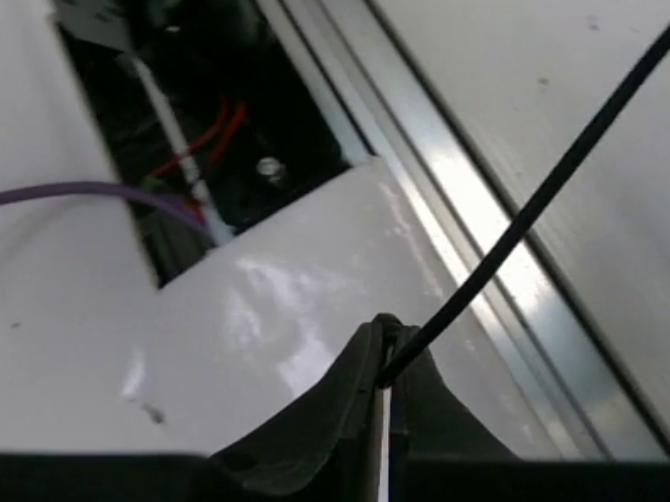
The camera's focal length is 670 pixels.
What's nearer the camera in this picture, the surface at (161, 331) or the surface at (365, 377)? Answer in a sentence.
Comparing how far the surface at (161, 331) and the surface at (365, 377) are from the camera, the nearer is the surface at (365, 377).
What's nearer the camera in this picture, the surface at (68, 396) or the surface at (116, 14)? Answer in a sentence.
Comparing how far the surface at (68, 396) and the surface at (116, 14) are from the camera, the nearer is the surface at (116, 14).
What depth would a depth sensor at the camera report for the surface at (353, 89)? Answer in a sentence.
The estimated depth of the surface at (353, 89) from the camera is 13.8 inches.
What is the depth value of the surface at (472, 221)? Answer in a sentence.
By my estimate, the surface at (472, 221) is 12.0 inches from the camera.
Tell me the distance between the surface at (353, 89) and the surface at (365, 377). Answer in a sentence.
In the real scene, the surface at (353, 89) and the surface at (365, 377) are separated by 10.3 inches, point to point.
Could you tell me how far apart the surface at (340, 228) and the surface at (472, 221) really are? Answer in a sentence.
The straight-line distance between the surface at (340, 228) and the surface at (472, 221) is 2.5 inches.
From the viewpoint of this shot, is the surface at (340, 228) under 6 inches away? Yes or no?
No
